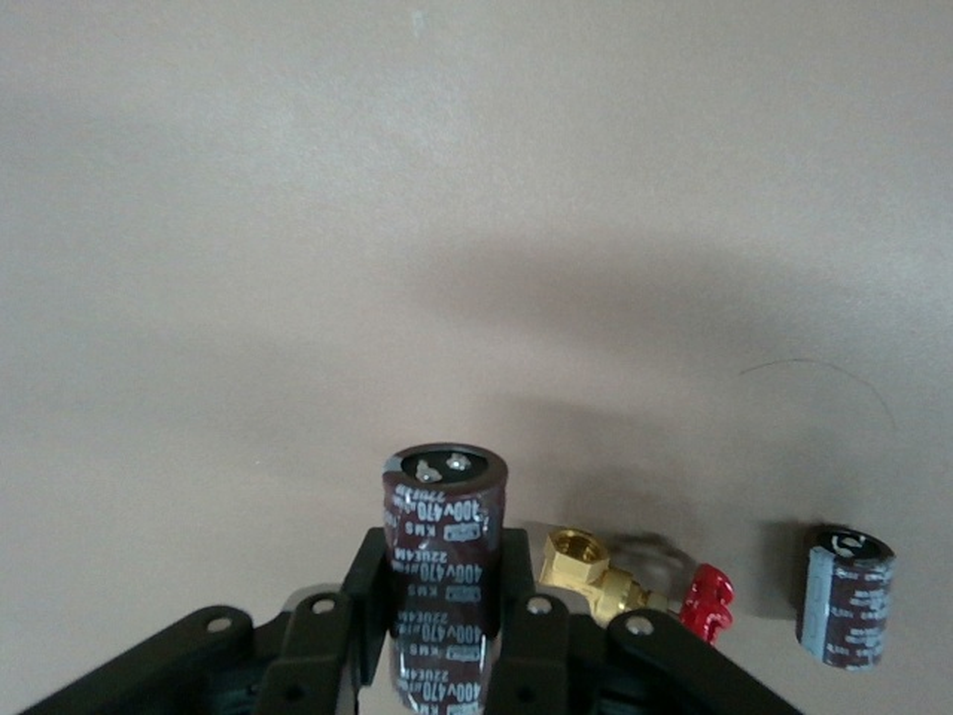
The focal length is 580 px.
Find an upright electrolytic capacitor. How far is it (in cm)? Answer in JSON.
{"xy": [442, 572], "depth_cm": 12.8}
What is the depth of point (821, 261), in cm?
21.7
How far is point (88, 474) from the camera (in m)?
0.27
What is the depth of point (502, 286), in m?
0.23
